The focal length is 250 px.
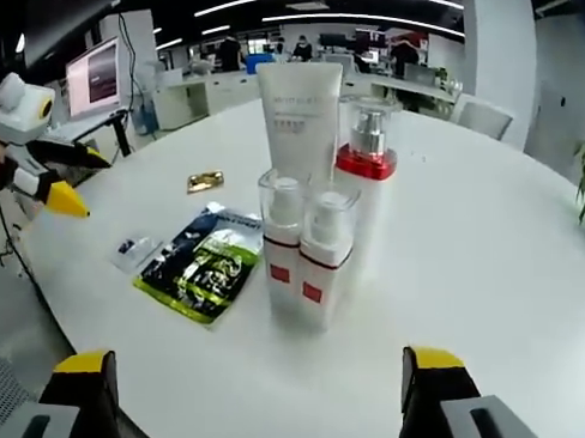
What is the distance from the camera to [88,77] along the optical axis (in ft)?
1.757

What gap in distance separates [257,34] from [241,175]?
229.45 inches

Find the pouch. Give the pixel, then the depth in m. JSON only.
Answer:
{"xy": [200, 267], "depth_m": 0.253}

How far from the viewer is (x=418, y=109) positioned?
2696 millimetres

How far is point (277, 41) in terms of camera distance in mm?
4731

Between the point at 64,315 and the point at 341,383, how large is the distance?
30.3cm

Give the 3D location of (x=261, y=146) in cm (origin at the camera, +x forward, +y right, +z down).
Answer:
(54.2, -6.4, -16.0)

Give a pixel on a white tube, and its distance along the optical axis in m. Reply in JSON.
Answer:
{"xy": [300, 115], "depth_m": 0.168}

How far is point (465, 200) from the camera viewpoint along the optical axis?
1.212 ft

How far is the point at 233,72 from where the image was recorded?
319.0 cm

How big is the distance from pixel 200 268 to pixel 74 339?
0.166 meters

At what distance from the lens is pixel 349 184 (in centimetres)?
16.7

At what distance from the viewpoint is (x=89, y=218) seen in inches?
13.76

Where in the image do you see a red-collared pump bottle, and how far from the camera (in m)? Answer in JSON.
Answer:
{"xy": [365, 175], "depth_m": 0.158}

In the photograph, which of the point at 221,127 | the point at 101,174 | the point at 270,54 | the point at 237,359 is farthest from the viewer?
the point at 270,54

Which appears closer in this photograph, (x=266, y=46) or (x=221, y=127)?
(x=221, y=127)

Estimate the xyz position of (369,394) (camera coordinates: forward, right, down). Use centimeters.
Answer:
(15.1, 6.3, 12.8)

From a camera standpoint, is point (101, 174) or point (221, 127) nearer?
point (101, 174)

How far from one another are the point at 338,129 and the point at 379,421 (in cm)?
21.0

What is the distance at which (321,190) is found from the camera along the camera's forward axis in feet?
0.456
